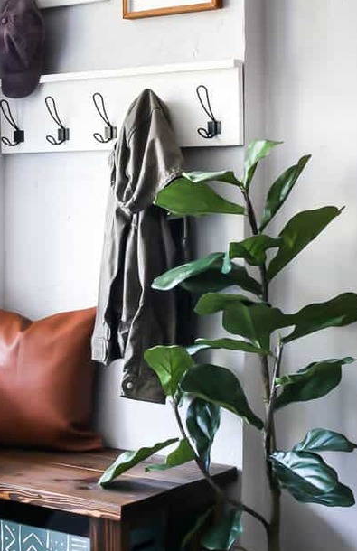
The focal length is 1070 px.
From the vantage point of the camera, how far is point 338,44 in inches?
112

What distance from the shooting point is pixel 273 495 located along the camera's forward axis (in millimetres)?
2747

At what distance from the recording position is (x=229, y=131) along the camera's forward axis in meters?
2.89

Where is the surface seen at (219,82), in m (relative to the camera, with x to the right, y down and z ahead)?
(0.11, -0.52, 2.89)

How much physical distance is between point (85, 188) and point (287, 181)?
0.76m

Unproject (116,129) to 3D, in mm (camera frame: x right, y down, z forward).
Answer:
(-181, -425, 3101)

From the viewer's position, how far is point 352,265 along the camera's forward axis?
9.37 ft

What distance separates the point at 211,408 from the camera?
8.99 ft

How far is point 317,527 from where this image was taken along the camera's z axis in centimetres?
296

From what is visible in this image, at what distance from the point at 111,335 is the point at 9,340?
0.37 metres

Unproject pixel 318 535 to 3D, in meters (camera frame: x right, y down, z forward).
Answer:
(0.38, 0.70, 2.96)

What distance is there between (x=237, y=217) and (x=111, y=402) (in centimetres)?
70

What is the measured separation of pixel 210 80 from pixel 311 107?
28cm

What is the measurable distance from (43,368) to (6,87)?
2.86 feet

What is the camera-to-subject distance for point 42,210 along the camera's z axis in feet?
10.9

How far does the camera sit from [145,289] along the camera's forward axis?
112 inches

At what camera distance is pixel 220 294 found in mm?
2616

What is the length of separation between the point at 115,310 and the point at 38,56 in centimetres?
82

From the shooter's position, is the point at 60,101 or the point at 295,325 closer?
the point at 295,325

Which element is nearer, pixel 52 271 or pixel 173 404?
pixel 173 404
